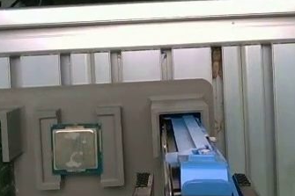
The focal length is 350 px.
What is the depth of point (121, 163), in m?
0.255
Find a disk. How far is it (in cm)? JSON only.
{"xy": [196, 159], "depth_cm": 13.5}
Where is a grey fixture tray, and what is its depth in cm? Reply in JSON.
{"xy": [25, 103], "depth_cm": 26.3}
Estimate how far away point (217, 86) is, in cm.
28.2
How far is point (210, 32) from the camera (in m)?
0.277
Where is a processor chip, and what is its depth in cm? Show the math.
Pixel: (76, 148)
Edge pixels: (51, 149), (101, 148)
Apparent size = sqrt((101 - 51)**2 + (149 - 148)**2) = 50 px
True size ~ 3.6 cm
Distance = focal length * true size / apparent size = 350 * 3.6 / 50 = 25.2 cm
